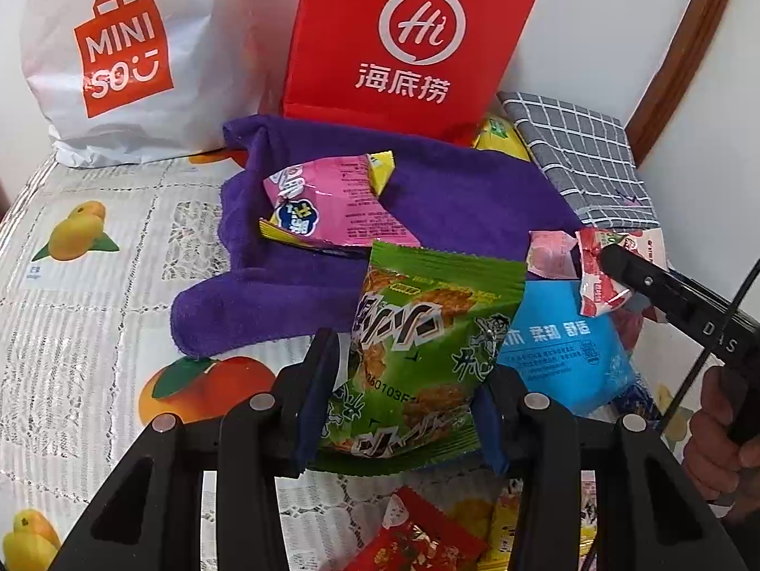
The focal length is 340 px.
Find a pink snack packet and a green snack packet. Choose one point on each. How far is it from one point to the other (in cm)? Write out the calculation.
Pink snack packet: pixel (325, 201), depth ≈ 20.0 cm
Green snack packet: pixel (432, 319), depth ≈ 8.0 cm
Gap across the image ≈ 6.9 cm
Depth gap = 20.0 - 8.0 = 12.0 cm
Straight-line distance = sqrt(gap across the image^2 + depth gap^2) = sqrt(6.9^2 + 12.0^2) = 13.8 cm
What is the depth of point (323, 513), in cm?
12.4
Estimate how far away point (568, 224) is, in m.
0.34
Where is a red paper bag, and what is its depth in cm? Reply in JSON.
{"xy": [414, 4], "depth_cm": 24.7}
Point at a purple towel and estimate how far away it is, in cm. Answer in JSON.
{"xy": [457, 199], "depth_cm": 34.6}
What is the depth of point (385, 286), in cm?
9.1
